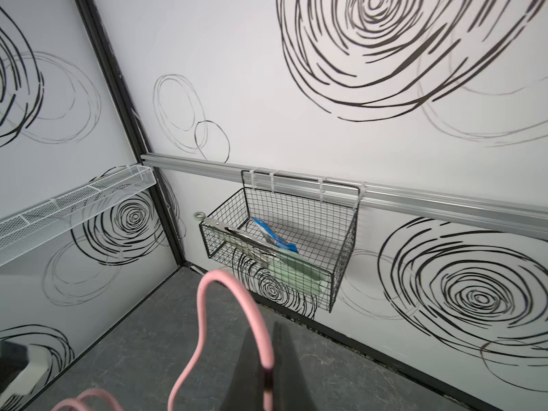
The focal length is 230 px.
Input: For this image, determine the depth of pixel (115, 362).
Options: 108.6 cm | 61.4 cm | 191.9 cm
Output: 61.4 cm
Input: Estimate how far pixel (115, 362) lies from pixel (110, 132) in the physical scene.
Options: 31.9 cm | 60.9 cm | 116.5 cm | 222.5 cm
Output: 60.9 cm
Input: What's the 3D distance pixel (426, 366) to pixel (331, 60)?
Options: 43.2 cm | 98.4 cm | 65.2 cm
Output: 65.2 cm
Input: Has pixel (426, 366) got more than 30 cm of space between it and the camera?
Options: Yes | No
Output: Yes
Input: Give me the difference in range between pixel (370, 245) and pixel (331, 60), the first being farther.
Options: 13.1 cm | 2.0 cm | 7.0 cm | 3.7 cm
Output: 13.1 cm
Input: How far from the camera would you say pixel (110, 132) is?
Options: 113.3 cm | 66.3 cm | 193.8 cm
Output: 66.3 cm
